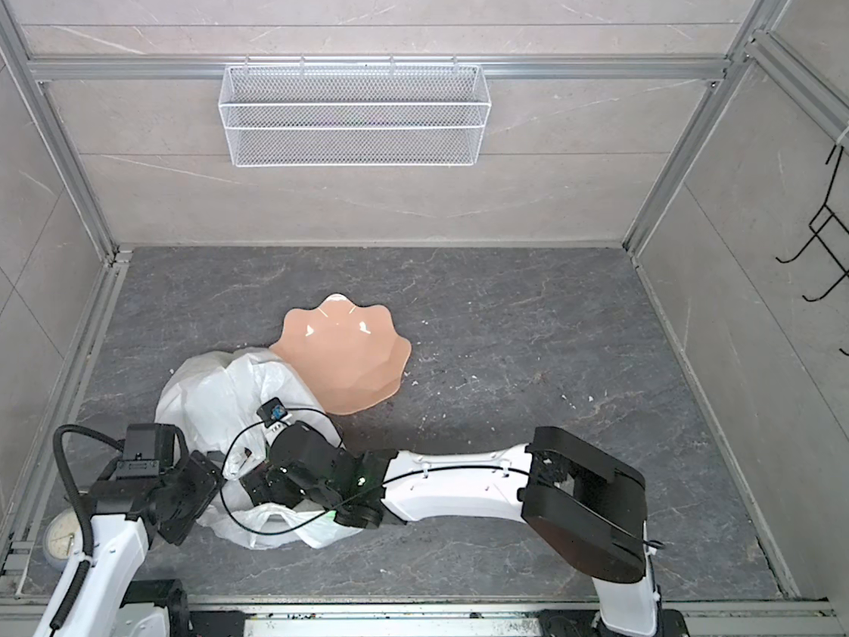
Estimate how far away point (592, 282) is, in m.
1.170
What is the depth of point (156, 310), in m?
1.123
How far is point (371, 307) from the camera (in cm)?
104.1
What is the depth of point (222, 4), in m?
0.863
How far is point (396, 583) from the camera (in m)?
0.800
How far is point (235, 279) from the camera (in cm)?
116.9
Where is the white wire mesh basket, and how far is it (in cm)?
(424, 121), 89.7 cm
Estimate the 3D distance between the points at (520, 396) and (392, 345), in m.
0.250
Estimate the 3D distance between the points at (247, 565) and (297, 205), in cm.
69.4
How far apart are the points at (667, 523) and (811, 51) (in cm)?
73.5
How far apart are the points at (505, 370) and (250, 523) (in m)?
0.560
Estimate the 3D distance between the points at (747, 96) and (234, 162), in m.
0.878
